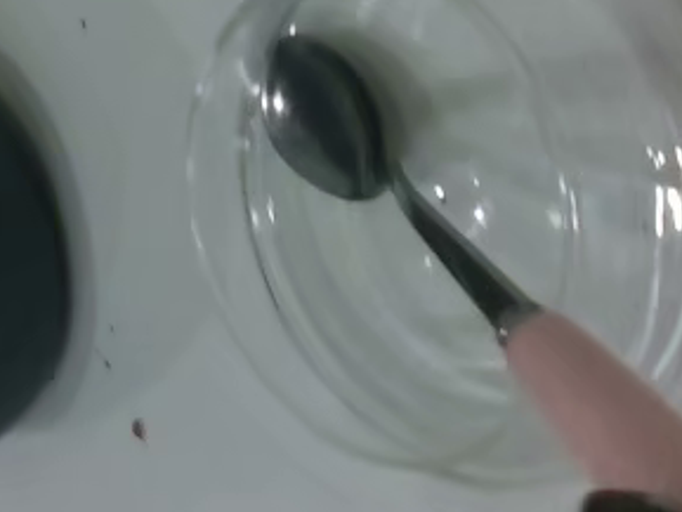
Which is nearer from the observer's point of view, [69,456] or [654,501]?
[654,501]

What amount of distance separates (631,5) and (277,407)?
0.330ft

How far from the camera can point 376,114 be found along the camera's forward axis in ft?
0.72

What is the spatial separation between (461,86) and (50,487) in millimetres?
155

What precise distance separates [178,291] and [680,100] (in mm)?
113

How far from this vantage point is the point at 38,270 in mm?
280

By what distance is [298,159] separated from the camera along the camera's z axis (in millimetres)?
230

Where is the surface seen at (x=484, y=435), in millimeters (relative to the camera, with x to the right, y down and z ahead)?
(21, 27, 220)

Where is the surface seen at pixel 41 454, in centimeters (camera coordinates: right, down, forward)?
(-6.6, 4.4, 31.6)

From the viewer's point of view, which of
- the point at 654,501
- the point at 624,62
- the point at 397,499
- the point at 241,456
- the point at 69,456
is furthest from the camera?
the point at 69,456

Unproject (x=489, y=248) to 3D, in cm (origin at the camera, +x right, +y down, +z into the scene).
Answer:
(2.1, -0.1, 21.1)

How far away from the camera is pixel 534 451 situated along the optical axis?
8.43 inches

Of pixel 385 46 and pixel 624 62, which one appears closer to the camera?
pixel 624 62

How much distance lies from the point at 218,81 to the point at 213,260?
33mm

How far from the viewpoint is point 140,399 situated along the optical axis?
0.28 metres

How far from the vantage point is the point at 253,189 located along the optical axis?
0.24 meters

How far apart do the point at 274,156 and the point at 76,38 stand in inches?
2.29

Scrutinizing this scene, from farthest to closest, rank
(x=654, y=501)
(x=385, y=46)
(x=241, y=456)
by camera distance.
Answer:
(x=241, y=456)
(x=385, y=46)
(x=654, y=501)

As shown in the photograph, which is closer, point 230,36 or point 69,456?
point 230,36

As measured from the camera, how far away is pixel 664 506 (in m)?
0.12

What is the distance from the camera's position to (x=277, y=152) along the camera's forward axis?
0.24 m

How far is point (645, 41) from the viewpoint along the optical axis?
0.612 ft

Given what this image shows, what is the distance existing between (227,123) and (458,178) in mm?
51
